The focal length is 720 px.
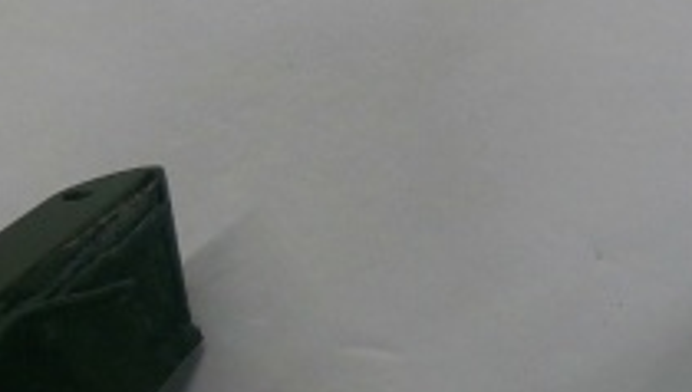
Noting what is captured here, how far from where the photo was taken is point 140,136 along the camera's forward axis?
0.378ft

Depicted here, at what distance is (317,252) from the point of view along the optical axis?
0.103m

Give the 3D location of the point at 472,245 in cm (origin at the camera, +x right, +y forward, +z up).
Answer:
(1.8, 10.0, -0.7)

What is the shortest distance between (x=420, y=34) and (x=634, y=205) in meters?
0.044

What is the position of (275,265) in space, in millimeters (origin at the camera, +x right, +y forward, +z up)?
(-9, 103, -10)

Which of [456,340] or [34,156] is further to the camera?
[34,156]

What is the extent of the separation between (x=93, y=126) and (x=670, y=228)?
0.286 ft

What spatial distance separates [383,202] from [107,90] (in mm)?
48

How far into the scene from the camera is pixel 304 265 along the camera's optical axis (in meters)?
0.103

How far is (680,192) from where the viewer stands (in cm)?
9.7

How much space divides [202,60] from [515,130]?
1.99 inches

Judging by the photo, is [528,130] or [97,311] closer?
[97,311]

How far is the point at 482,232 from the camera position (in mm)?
100

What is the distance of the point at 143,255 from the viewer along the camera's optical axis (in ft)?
0.268

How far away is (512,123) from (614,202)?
20 mm

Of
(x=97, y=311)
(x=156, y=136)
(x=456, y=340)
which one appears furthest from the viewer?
(x=156, y=136)

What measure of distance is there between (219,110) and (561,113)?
0.052 meters

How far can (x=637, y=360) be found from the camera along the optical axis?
89 mm

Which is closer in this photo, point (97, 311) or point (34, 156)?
point (97, 311)

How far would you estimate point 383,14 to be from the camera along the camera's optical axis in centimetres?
11.8

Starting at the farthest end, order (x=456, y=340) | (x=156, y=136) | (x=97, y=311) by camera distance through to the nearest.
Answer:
(x=156, y=136) > (x=456, y=340) > (x=97, y=311)

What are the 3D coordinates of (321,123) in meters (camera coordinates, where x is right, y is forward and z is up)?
(-0.003, 0.111, 0.011)

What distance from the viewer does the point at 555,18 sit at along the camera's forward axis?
0.112 metres
